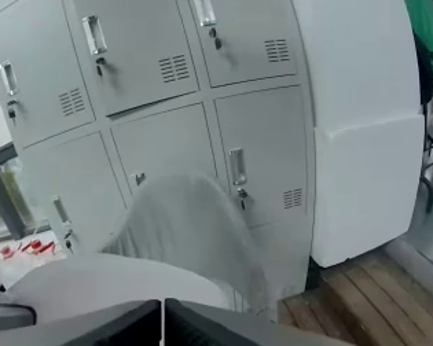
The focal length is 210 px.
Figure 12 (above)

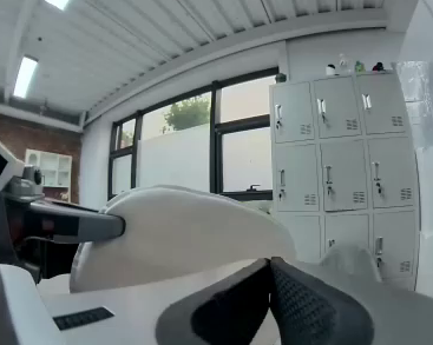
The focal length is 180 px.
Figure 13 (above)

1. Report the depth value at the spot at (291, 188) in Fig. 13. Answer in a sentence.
The depth of the spot at (291, 188) in Fig. 13 is 105.5 centimeters.
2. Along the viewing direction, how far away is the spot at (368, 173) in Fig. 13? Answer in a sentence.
The spot at (368, 173) in Fig. 13 has a depth from the camera of 79.4 centimeters.
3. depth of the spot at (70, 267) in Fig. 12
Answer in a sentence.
Measured from the camera, the spot at (70, 267) in Fig. 12 is 14.3 centimeters away.
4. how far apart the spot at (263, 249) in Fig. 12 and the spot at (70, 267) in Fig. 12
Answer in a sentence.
Measured point to point, the spot at (263, 249) in Fig. 12 and the spot at (70, 267) in Fig. 12 are 70.1 centimeters apart.
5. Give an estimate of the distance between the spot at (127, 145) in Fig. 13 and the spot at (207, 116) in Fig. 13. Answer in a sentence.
The actual distance between the spot at (127, 145) in Fig. 13 and the spot at (207, 116) in Fig. 13 is close to 205.9 centimeters.
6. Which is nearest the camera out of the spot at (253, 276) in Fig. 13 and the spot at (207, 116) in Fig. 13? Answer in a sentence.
Weighing the spot at (253, 276) in Fig. 13 against the spot at (207, 116) in Fig. 13 for camera distance, the nearer is the spot at (253, 276) in Fig. 13.
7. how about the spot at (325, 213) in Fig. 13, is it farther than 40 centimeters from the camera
Yes
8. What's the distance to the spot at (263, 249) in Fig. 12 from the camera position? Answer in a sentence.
Measured from the camera, the spot at (263, 249) in Fig. 12 is 74.6 centimeters away.
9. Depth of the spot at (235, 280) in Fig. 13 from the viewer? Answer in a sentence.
The z-distance from the camera to the spot at (235, 280) in Fig. 13 is 8.2 centimeters.
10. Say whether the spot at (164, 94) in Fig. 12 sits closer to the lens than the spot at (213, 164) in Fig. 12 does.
Yes
